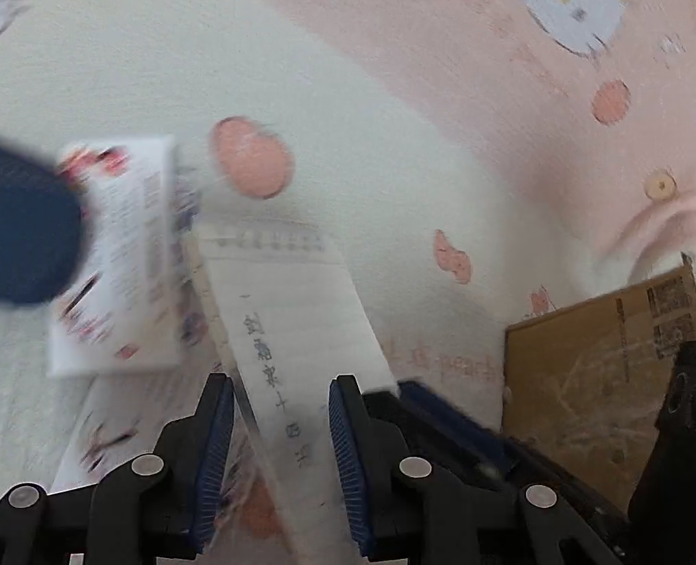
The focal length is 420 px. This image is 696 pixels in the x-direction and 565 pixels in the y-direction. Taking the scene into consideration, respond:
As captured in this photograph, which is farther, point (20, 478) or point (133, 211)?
point (133, 211)

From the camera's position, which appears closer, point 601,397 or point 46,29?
point 46,29

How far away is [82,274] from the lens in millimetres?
149

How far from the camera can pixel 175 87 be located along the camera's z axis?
0.20 metres

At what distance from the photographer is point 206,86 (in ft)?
0.72

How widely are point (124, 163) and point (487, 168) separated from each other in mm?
380

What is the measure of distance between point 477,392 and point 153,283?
25.4cm

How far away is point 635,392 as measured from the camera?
24.4 cm

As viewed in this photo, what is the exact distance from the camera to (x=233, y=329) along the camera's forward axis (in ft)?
0.41

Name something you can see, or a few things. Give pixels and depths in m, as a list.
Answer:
- cardboard box [591, 379]: 0.278 m

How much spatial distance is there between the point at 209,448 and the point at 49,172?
0.384 ft

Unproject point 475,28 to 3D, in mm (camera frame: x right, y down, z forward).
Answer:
(128, -235, 333)

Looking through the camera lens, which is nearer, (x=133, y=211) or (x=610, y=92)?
(x=133, y=211)

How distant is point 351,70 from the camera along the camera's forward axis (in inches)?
12.59

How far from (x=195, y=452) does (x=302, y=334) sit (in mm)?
70

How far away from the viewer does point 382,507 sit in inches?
2.83

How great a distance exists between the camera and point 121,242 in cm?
16.4

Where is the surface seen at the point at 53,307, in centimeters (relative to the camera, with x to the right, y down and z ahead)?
(-11.5, 1.0, 13.7)
